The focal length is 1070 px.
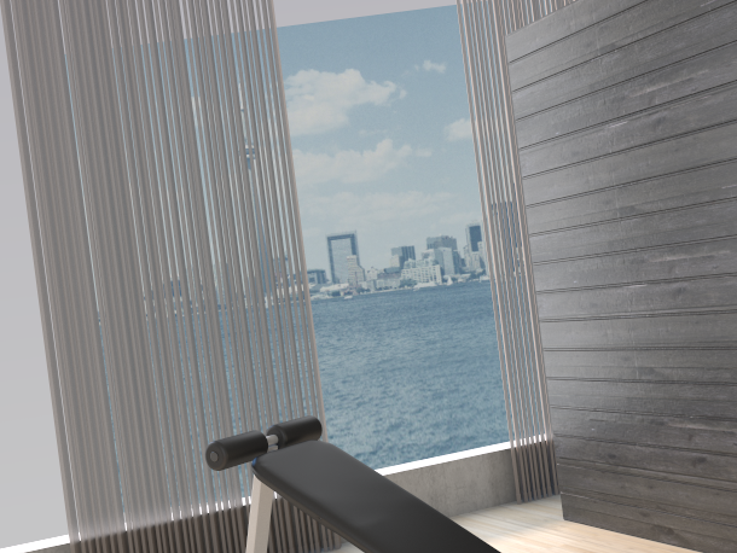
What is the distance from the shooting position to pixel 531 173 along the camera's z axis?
4.60 m

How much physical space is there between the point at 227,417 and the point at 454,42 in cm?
3056

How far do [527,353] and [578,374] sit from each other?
734 mm

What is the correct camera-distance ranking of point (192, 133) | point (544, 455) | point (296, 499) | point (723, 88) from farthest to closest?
point (544, 455), point (192, 133), point (723, 88), point (296, 499)

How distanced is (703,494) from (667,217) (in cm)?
101

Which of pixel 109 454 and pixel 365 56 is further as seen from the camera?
pixel 365 56

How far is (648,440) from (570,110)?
1.35m

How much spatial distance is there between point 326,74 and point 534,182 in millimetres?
30311

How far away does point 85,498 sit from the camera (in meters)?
4.28

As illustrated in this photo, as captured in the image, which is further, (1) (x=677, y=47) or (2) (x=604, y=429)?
(2) (x=604, y=429)

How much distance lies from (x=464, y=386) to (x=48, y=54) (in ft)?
98.6

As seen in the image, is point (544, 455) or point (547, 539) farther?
point (544, 455)

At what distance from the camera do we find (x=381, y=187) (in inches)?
1340

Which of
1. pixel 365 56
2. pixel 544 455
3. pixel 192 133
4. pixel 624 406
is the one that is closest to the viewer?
pixel 624 406

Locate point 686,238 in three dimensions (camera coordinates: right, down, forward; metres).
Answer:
(1.13, -0.14, 3.74)

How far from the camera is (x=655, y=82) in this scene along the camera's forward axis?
3812mm

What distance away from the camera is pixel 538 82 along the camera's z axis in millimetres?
4492

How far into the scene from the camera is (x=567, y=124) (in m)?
4.32

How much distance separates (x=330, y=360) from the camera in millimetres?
34187

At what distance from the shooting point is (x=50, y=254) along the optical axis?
4332 millimetres

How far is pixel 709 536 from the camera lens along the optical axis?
3782 millimetres

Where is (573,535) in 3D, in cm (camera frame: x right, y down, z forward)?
(84, 107, 435)

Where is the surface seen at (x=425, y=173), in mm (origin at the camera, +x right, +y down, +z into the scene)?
(1824, -3262, 33920)
